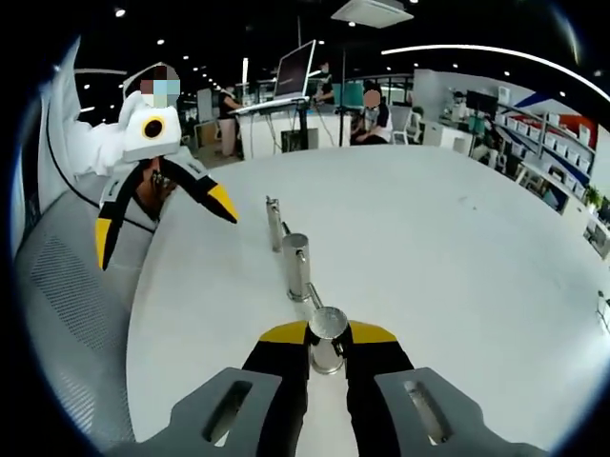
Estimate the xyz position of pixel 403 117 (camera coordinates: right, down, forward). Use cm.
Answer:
(113.3, -151.6, 217.0)

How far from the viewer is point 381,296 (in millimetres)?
182

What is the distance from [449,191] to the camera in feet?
1.248

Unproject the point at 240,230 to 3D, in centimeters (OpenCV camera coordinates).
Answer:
(-10.7, -0.3, 27.1)

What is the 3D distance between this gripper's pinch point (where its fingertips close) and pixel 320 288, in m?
0.068

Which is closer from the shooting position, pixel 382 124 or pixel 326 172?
pixel 326 172

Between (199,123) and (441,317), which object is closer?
(441,317)

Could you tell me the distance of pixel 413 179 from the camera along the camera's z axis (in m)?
0.426

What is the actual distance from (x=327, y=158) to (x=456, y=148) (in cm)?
349.2

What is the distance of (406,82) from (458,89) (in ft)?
5.085

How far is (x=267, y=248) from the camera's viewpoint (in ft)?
0.789

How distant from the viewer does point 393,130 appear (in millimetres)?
2130

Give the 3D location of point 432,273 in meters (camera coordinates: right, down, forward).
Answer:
(0.130, 0.046, 0.200)

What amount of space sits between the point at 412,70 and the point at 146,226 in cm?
644.3

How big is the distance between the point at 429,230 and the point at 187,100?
540.8 cm

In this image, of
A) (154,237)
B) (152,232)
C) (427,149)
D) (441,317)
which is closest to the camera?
(441,317)

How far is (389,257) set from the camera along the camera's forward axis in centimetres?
22.4

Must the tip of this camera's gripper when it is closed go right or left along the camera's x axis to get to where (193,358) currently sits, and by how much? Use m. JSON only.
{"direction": "left", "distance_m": 0.109}

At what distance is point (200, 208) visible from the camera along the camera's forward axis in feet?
1.077

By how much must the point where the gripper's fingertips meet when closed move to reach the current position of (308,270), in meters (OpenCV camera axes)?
(-0.011, -0.032, 0.035)

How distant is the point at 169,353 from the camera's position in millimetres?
122

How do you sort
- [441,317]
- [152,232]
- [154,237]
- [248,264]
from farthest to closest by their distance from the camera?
[152,232], [154,237], [248,264], [441,317]

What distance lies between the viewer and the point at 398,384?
0.049 metres

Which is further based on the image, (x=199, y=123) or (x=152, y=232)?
(x=199, y=123)

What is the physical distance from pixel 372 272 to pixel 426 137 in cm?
347.4

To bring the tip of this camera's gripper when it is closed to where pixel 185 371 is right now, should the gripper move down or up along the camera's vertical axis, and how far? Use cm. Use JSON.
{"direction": "down", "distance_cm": 5.5}

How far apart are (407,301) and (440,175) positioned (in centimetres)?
44.3
